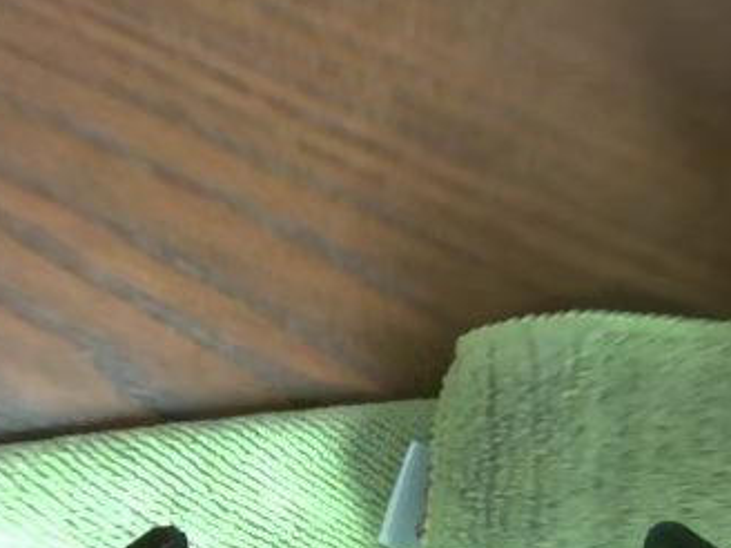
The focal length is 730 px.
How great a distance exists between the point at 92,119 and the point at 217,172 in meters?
0.030

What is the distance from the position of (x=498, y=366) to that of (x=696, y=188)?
63 mm

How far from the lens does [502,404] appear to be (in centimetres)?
15.6

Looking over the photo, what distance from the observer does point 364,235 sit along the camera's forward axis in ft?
0.531

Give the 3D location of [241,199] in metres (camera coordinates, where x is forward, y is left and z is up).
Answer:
(0.163, 0.027, 0.016)

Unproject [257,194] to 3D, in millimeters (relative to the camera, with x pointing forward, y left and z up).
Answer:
(163, 24, 17)

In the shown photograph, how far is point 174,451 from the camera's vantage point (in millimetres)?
154

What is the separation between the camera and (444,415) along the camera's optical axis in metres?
0.156

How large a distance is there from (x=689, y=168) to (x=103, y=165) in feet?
0.435

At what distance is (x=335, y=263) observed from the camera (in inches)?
6.32

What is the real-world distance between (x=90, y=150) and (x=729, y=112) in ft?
0.481

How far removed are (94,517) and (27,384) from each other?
3.2cm

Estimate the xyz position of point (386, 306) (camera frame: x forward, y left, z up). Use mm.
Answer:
(159, -5, -7)

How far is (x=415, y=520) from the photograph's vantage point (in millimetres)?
152

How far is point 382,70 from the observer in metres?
0.168

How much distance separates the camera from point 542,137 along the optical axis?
16.6cm

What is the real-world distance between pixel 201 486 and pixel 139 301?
42 millimetres

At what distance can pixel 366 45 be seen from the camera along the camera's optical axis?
6.64 inches
